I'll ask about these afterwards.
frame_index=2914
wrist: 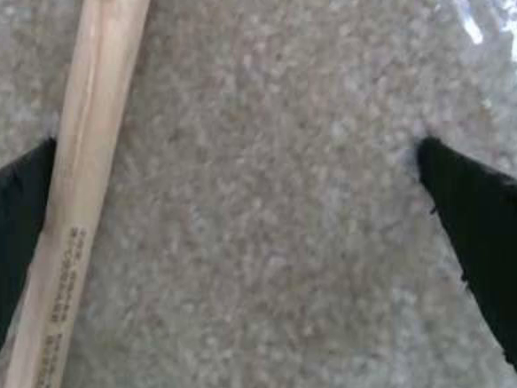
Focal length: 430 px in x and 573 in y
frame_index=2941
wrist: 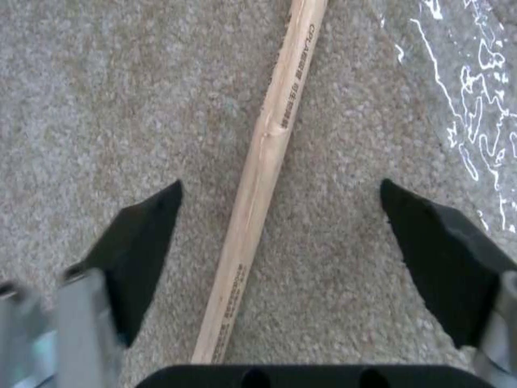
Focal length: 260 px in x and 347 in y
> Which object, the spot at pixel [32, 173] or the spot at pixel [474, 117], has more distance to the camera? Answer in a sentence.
The spot at pixel [32, 173] is farther.
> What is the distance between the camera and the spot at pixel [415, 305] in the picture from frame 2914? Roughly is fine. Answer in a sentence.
The depth is 0.12 m.
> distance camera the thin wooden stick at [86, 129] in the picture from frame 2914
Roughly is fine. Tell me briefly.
0.10 m.
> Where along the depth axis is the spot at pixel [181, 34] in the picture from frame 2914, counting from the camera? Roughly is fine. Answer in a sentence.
That's 0.11 m.
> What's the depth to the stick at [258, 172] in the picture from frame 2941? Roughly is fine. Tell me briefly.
About 0.11 m from the camera.
